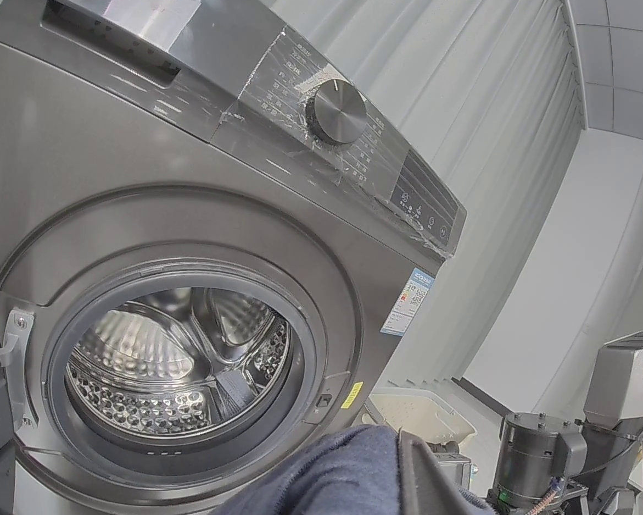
Prompt: Quick one: depth of the surface at [388, 53]? No need to be exact. Answer in a sentence.
Response: The depth of the surface at [388, 53] is 0.8 m.

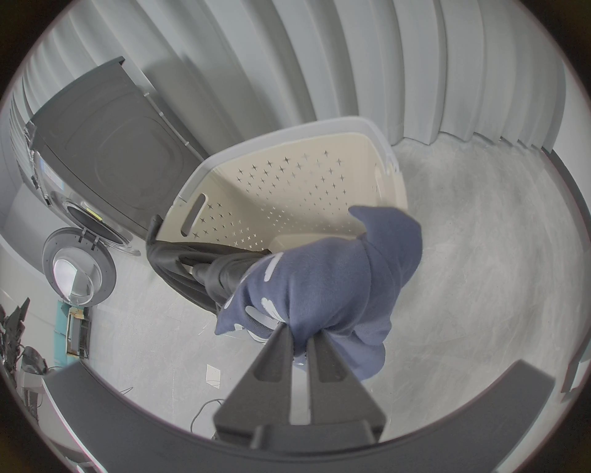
Prompt: Quick one: depth of the surface at [226, 221]? No need to be exact. Answer in a sentence.
Response: The depth of the surface at [226, 221] is 0.4 m.

